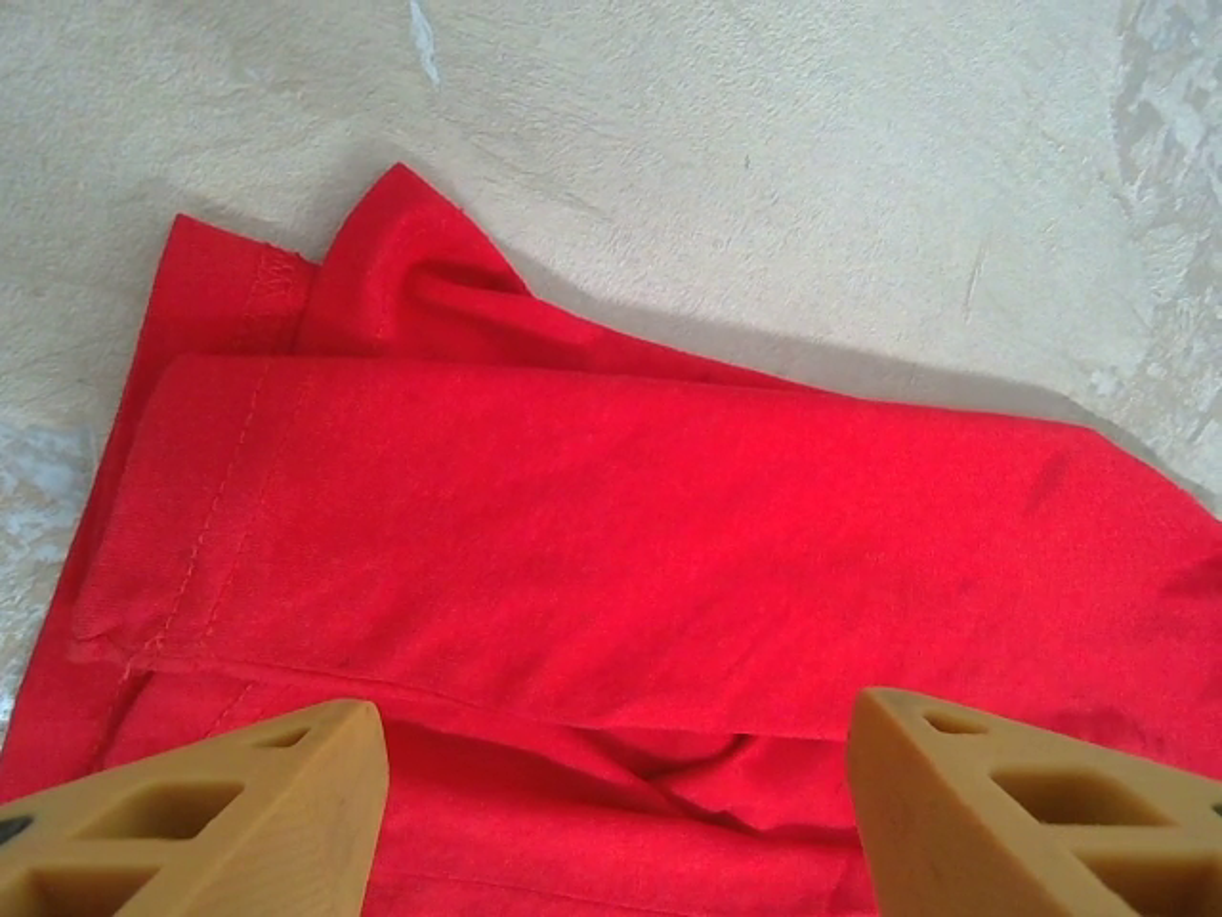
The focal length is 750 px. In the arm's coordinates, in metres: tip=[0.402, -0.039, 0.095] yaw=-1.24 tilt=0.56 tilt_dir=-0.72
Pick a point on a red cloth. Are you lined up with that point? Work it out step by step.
Red cloth: pixel (613, 568)
Going straight down, the gripper lands at: (449, 564)
Gap right in the image ≈ 0.039 m
Gap up in the image ≈ -0.007 m
Image right, in the arm's axes = (cos(yaw), sin(yaw)) = (cos(-1.24), sin(-1.24)) = (0.325, -0.946)
Image up, in the arm's axes = (-sin(yaw), cos(yaw)) = (0.946, 0.325)
Move = gap right × image right + gap up × image up = 0.039 × (0.325, -0.946) + (-0.007) × (0.946, 0.325) = (0.006, -0.039) m
Target = tip + move = (0.402, -0.039) + (0.006, -0.039) = (0.408, -0.078) m
Length of the move = √(0.006² + (-0.039)²) = 0.039 m
Lined up (within 0.02 m)? 0.039 ≥ 0.02, so no
